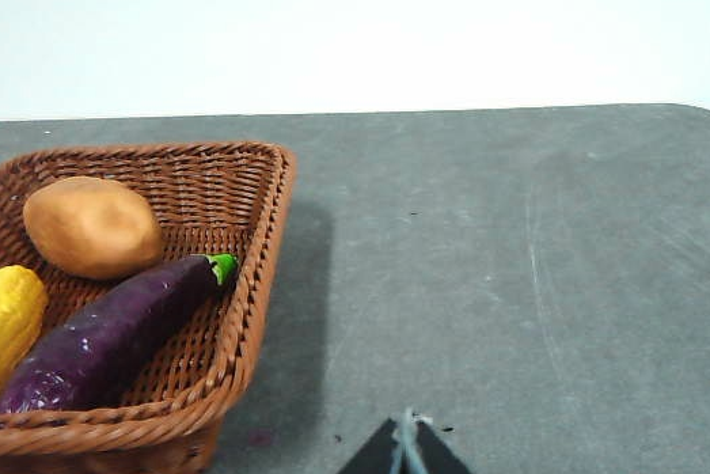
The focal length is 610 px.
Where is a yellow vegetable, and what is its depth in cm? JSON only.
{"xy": [7, 300], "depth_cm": 29.6}
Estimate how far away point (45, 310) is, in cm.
35.2
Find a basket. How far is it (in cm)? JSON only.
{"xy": [217, 196], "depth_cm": 43.3}
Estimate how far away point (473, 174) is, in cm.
55.4
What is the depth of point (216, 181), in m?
0.430
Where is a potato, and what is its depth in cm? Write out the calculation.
Position in the image: (91, 226)
Edges: (92, 178), (92, 277)
Size in the image = 277 - 178 = 99 px
True size ~ 5.7 cm
Distance = focal length * true size / size in the image = 610 * 5.7 / 99 = 35.1 cm
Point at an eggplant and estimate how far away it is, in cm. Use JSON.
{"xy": [84, 363], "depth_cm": 25.3}
